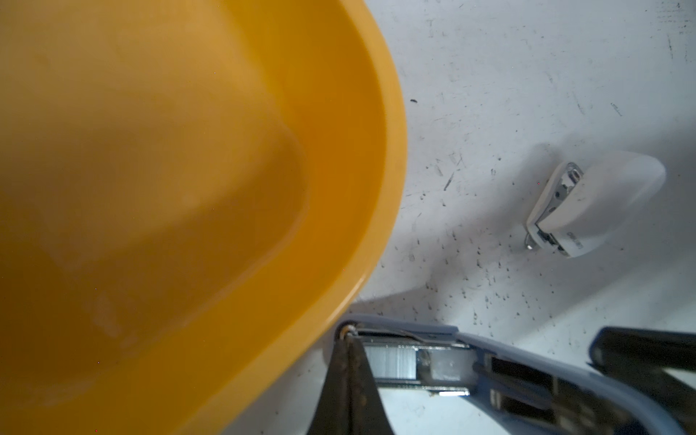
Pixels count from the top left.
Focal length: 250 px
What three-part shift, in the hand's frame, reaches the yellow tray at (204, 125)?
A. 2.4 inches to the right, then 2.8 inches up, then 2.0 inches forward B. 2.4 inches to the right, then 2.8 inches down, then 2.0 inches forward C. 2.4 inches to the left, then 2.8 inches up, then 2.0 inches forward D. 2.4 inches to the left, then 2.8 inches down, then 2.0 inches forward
C. 2.4 inches to the left, then 2.8 inches up, then 2.0 inches forward
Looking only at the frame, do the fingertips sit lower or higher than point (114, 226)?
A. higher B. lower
B. lower
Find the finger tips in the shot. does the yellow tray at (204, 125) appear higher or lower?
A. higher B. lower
A. higher
